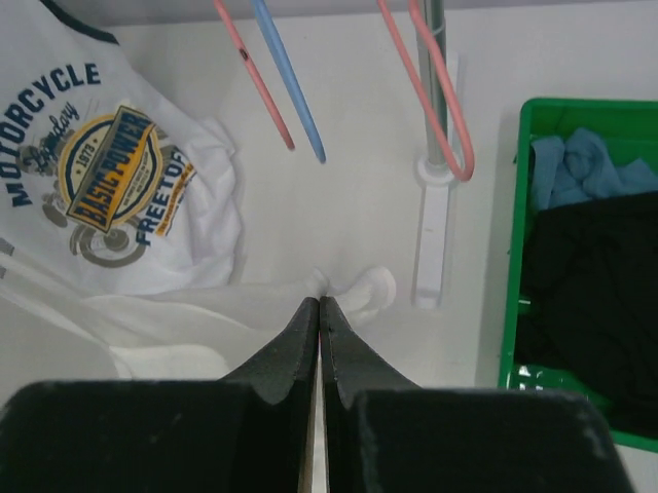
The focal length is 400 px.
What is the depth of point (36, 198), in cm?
47.6
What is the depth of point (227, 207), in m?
0.59
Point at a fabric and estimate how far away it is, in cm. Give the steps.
Position in the image: (577, 172)
Edges: (585, 129), (596, 198)
Apparent span = √((596 − 585)² + (198 − 129)²) = 70 px
True span ≈ 8.6 cm
Depth = focal length × true span / apparent span = 400 × 8.6 / 70 = 49.1 cm
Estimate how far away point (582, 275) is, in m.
0.43
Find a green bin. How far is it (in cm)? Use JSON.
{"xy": [627, 125], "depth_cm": 48.1}
